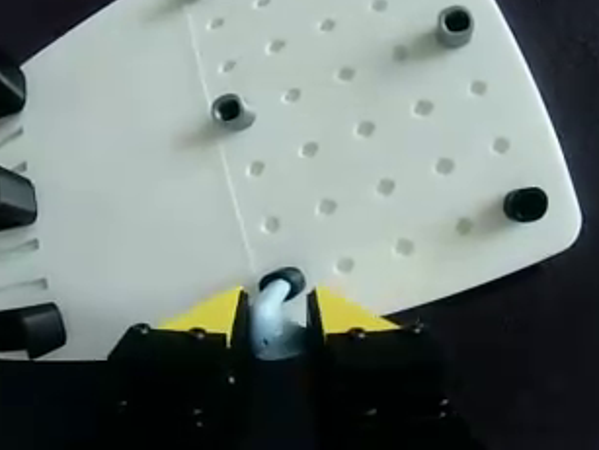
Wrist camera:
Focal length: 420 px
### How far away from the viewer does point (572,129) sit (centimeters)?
roughly 11.7 cm

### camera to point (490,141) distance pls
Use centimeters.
roughly 12.1 cm

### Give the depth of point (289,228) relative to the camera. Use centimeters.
roughly 14.1 cm

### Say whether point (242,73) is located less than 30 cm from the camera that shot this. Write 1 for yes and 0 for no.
1

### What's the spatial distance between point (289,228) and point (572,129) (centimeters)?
roughly 10.5 cm

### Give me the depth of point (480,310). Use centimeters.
roughly 12.9 cm

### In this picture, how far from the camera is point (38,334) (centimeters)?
roughly 14.2 cm

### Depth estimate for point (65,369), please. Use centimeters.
roughly 18.1 cm

